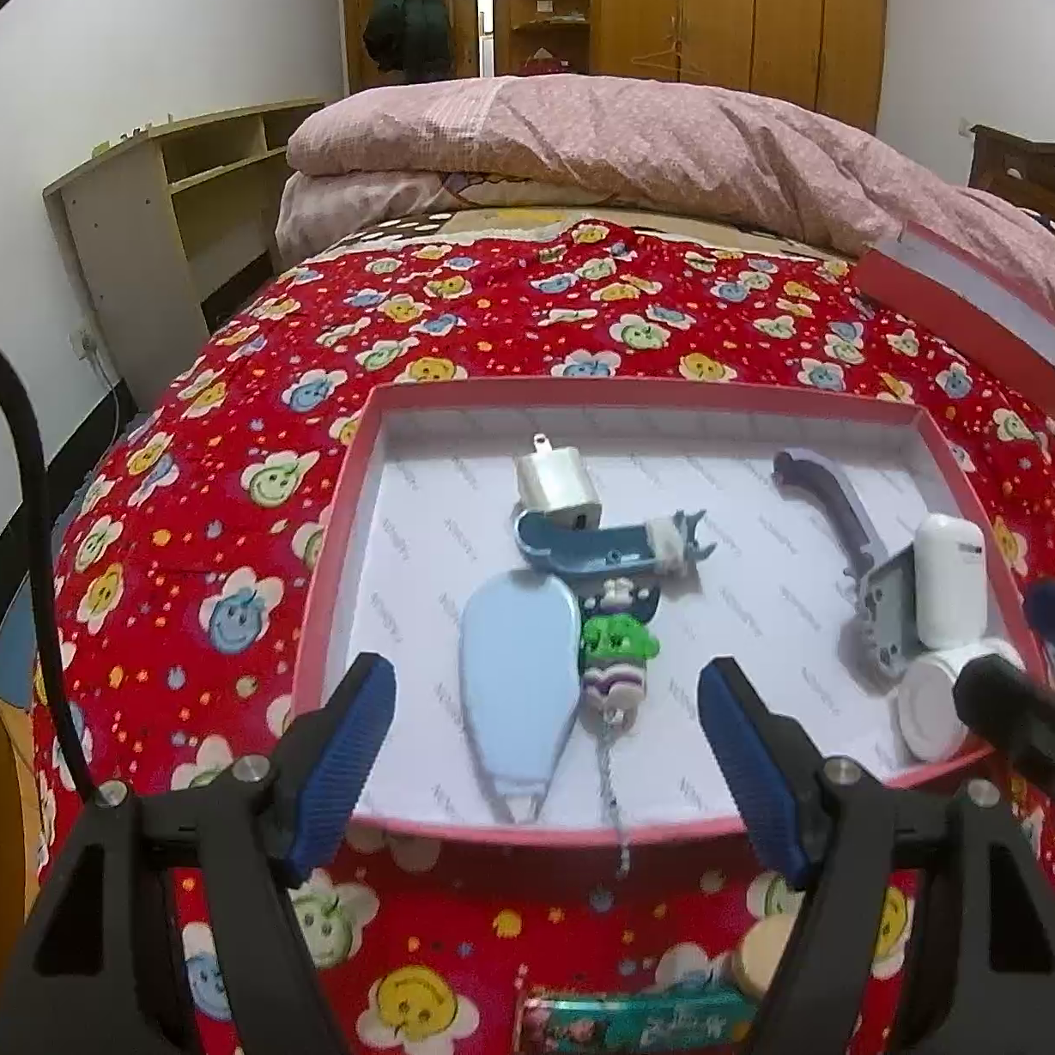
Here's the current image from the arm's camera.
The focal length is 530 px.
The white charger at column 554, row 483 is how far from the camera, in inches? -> 7.6in.
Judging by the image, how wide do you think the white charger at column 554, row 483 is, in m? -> 0.038m.
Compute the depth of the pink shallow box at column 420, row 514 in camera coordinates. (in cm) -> 21.6cm.
